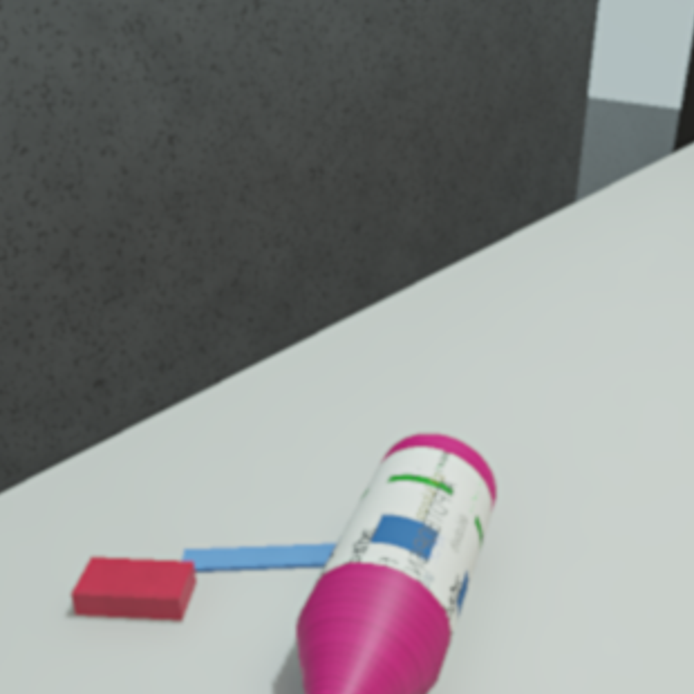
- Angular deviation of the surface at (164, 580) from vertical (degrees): 90
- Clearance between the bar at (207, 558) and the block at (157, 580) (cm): 0.7
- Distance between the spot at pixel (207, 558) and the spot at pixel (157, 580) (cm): 3.9
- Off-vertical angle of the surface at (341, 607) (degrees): 57
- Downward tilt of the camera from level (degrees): 26
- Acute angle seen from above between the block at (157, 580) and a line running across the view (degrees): 6
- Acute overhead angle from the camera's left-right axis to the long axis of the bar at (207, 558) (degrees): 1
